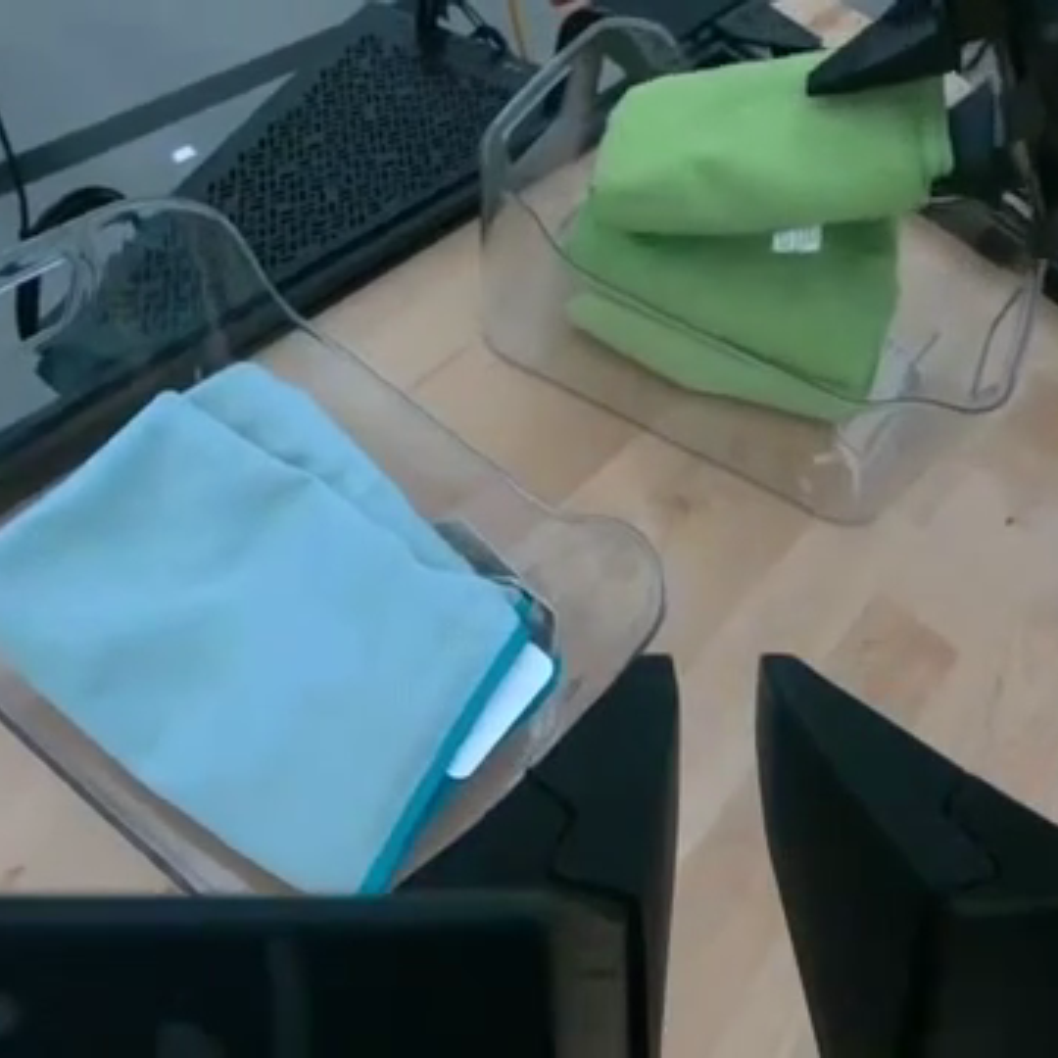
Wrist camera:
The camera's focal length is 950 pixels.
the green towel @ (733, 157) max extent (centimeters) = 15.3
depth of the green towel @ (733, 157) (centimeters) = 42.4
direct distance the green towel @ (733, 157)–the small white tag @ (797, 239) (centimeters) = 5.0
